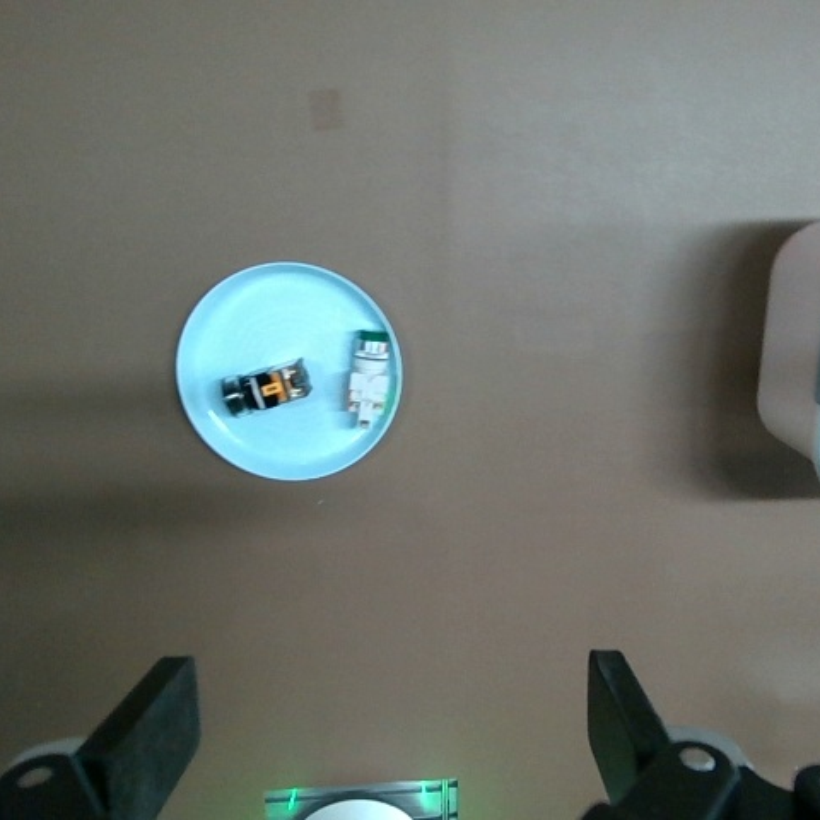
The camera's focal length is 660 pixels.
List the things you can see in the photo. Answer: A light blue plate holding two small items, part of a pale rounded object at the right edge, black gripper fingers, and part of a device with green lights at the bottom edge.
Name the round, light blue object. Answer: A plate.
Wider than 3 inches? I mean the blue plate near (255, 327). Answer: Yes.
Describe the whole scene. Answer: A camera looks down on a plain brownish surface where a light blue plate holds two small items, one dark with orange and clear parts and the other white with a green end. A pale, rounded object is partly visible at the right edge and casts a dark shadow. Black gripper fingers show at the bottom corners, with a green-lit part between them.
